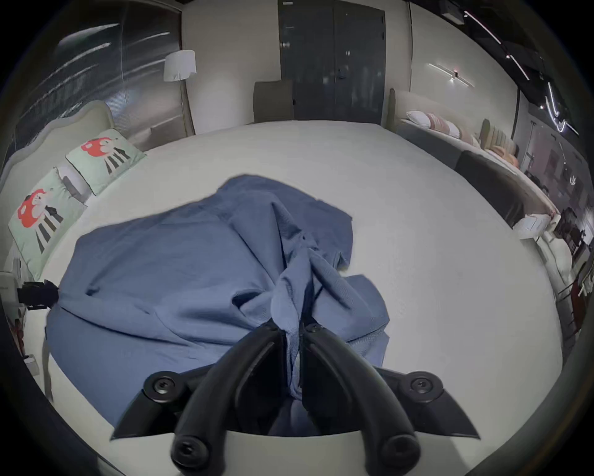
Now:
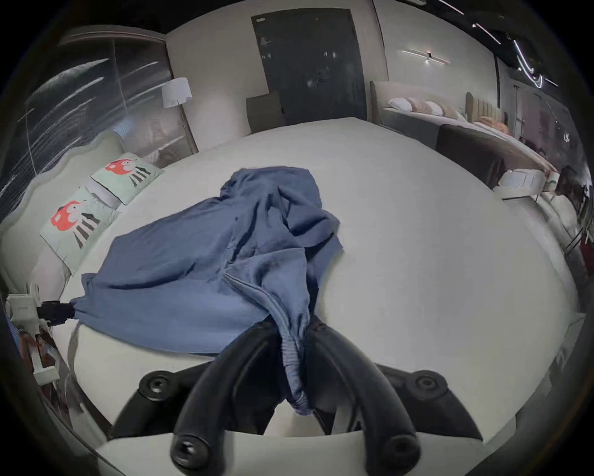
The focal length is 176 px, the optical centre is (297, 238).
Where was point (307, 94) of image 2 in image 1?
[322, 90]
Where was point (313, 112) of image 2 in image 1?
[325, 109]
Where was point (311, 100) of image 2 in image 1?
[324, 97]
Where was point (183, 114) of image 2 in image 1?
[185, 92]
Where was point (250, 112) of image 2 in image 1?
[257, 98]
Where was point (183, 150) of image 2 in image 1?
[178, 129]
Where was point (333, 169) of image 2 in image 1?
[387, 225]
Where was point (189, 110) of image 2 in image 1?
[192, 89]
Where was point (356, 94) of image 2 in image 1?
[373, 99]
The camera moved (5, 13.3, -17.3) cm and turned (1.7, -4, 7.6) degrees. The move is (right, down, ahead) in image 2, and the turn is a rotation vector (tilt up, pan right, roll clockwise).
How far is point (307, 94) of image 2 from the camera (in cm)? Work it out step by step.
Match in image 1: (322, 90)
Lens distortion: too large to triangulate
Depth by eye ≈ 202.4 cm
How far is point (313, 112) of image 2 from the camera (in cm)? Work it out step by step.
Match in image 1: (325, 109)
Lens distortion: too large to triangulate
Depth by eye ≈ 222.0 cm
